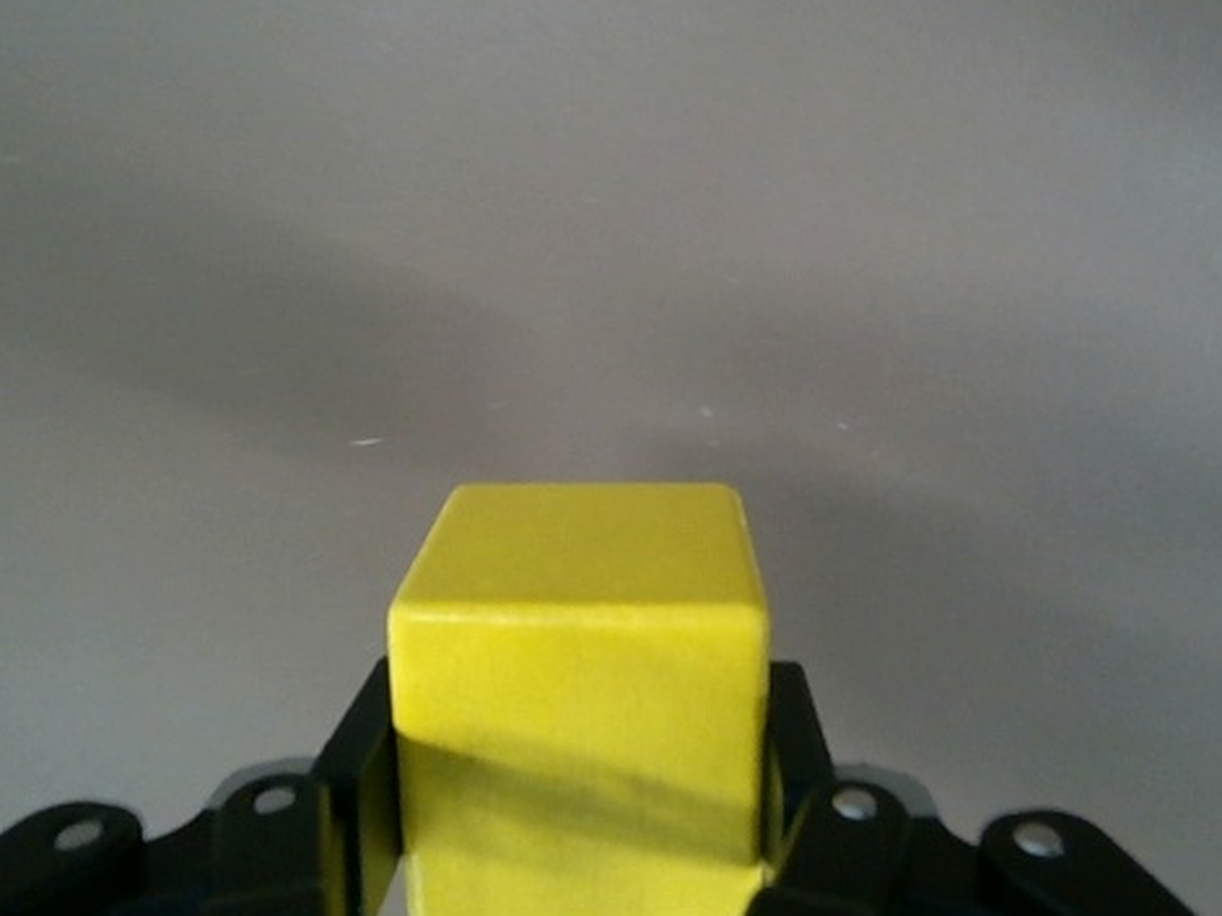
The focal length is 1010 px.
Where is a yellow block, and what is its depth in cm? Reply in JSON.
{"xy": [579, 626], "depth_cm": 13.0}
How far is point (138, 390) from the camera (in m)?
0.304
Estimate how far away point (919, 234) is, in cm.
27.9
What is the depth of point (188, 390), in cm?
30.4
